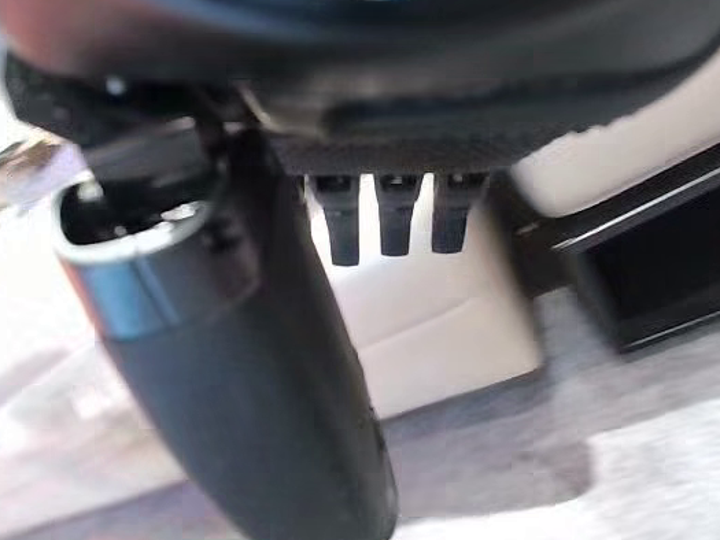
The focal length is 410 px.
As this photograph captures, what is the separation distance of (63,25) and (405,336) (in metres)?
0.428

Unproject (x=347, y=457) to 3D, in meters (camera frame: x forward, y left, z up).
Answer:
(0.081, 0.003, -0.037)

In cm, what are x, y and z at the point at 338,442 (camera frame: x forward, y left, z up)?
(7.8, 0.4, -3.3)

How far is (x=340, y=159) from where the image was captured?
76mm

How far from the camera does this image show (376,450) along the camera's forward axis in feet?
0.301

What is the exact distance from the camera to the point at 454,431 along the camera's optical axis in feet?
1.858

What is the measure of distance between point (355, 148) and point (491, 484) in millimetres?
521

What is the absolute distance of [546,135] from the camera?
62 mm

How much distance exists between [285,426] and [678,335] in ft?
1.803

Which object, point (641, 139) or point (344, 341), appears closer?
point (344, 341)

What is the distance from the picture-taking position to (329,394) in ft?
0.242

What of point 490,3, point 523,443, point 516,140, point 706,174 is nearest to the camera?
point 490,3

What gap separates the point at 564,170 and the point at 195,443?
1.342 feet

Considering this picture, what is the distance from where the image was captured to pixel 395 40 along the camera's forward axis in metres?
0.045

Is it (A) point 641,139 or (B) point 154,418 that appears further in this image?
(A) point 641,139

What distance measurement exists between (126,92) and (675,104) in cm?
42.7

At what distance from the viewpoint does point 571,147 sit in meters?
0.379

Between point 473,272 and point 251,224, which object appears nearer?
point 251,224

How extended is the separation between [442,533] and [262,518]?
49.5 cm

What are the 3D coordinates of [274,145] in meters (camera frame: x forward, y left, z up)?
(0.068, 0.014, 0.020)

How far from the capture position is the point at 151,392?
0.207ft

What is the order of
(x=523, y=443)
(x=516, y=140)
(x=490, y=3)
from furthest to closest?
(x=523, y=443)
(x=516, y=140)
(x=490, y=3)

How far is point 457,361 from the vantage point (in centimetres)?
47.2
